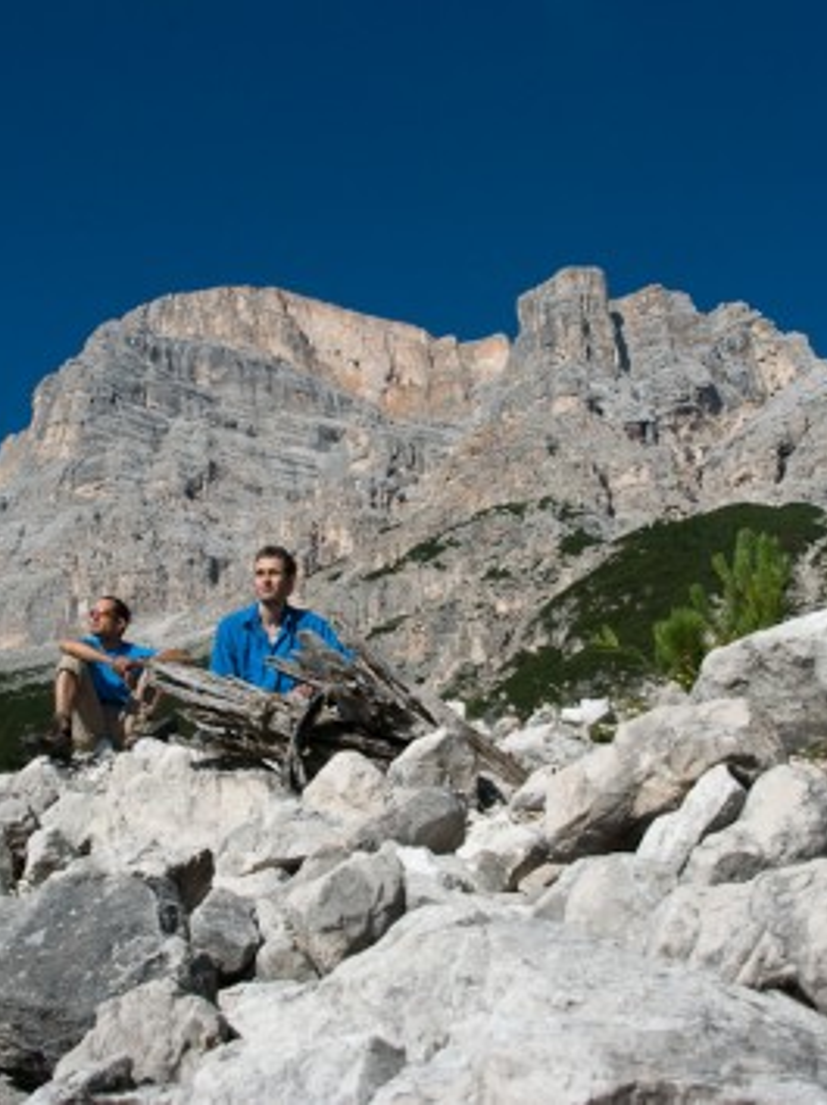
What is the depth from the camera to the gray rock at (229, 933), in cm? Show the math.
Opposite edges: (225, 887), (225, 982)
Actual span parallel to the image plane ≈ 35.5 cm
Span in pixels = 982 - 887 = 95 px
Focal length ≈ 1230 px
Distance = focal length · actual span / span in pixels = 1230 · 35.5 / 95 = 459.6 cm
